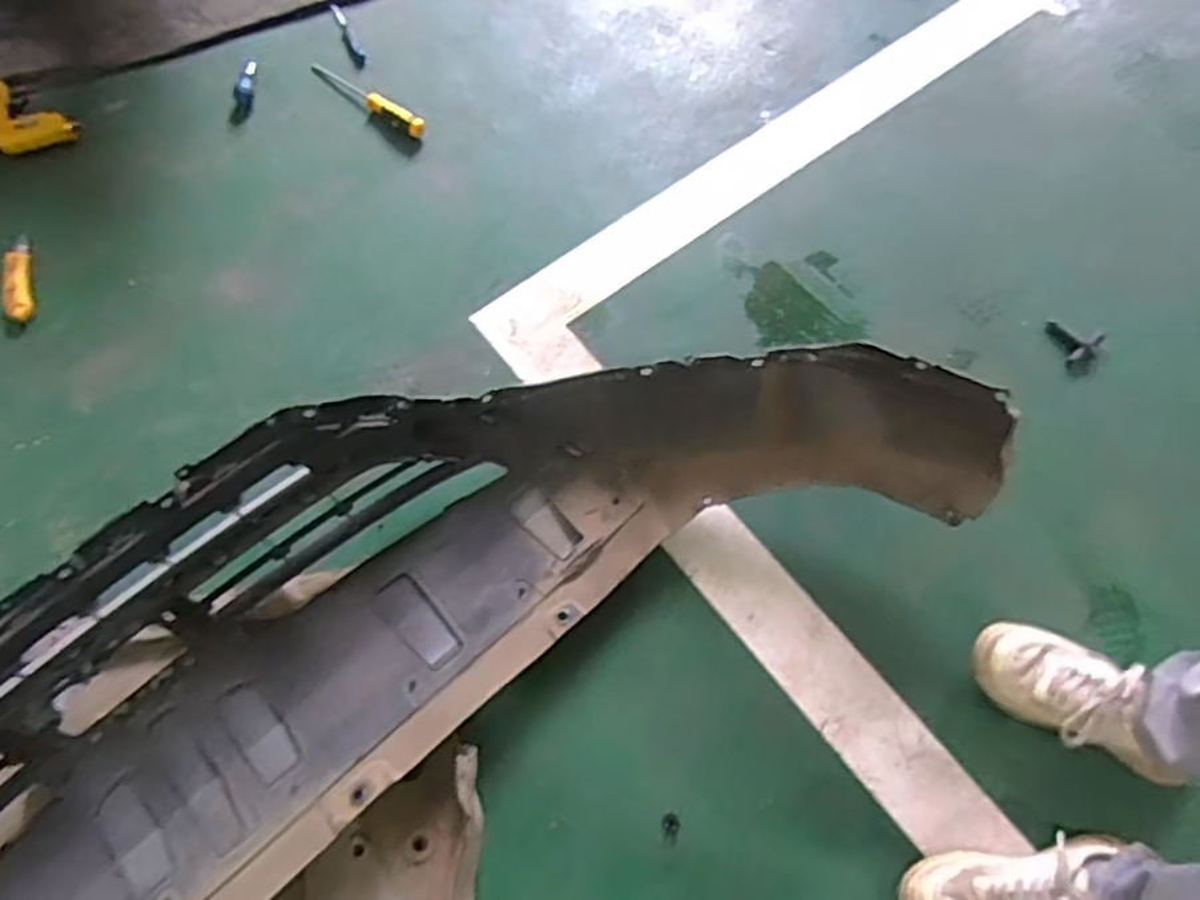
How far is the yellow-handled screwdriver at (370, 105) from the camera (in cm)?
132.8
